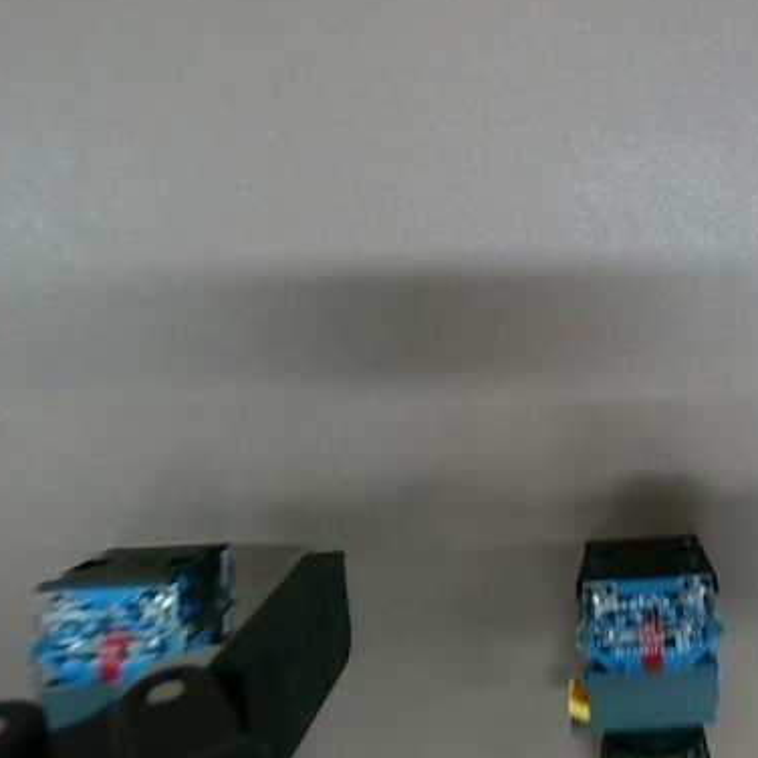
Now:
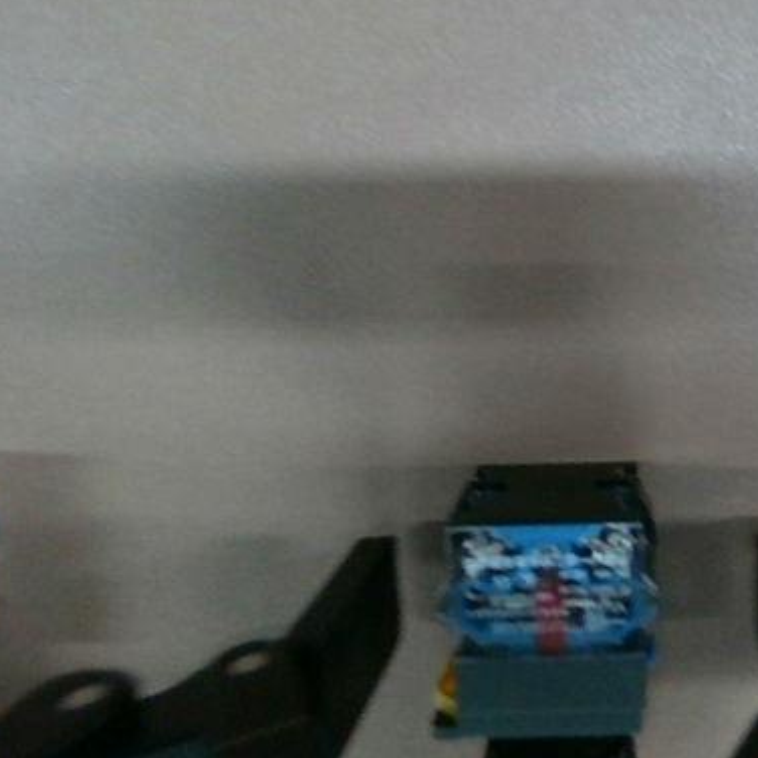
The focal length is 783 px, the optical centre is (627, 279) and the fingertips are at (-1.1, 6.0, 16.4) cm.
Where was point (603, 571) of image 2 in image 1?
[686, 609]
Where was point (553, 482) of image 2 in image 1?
[645, 550]
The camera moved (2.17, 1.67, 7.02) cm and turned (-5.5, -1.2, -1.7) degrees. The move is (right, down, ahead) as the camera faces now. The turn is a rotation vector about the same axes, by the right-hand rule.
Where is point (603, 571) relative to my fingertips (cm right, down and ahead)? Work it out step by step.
Match in image 1: (686, 609)
Lens distortion: small
Corrected for the turn = (686, 609) rotated by (5.5, 1.2, 1.7) degrees = (692, 526)
Shift in x = 692 - 603 = 89 px
Pixels from centre = 692 - 627 = 65 px
Depth = (focal length * move right - pixels from centre * move ahead) / shift = (783 * 2.17 - 65 * 7.02) / 89 = (1699.11 - 456.3) / 89 = 1242.81 / 89 = 14.0 cm
Right of the camera = (x - centre x) * depth / focal length = (603 - 627) * 14.0 / 783 = -0.4 cm
Down from the camera = (y - centre y) * depth / focal length = (571 - 279) * 14.0 / 783 = 5.2 cm
Offset = (right, down, depth) - fingertips = (-0.4, 5.2, 14.0) - (-1.1, 6.0, 16.4) = (0.7, -0.8, -2.4) cm
Would the fingertips close on that exact spot? maybe
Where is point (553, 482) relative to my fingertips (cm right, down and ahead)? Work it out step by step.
Match in image 1: (645, 550)
Lens distortion: small
Corrected for the turn = (645, 550) rotated by (5.5, 1.2, 1.7) degrees = (654, 469)
Shift in x = 654 - 553 = 101 px
Pixels from centre = 654 - 627 = 27 px
Depth = (focal length * move right - pixels from centre * move ahead) / shift = (783 * 2.17 - 27 * 7.02) / 101 = (1699.11 - 189.54) / 101 = 1509.57 / 101 = 14.9 cm
Right of the camera = (x - centre x) * depth / focal length = (553 - 627) * 14.9 / 783 = -1.4 cm
Down from the camera = (y - centre y) * depth / focal length = (482 - 279) * 14.9 / 783 = 3.9 cm
Offset = (right, down, depth) - fingertips = (-1.4, 3.9, 14.9) - (-1.1, 6.0, 16.4) = (-0.3, -2.1, -1.5) cm
Would the fingertips close on that exact spot? no
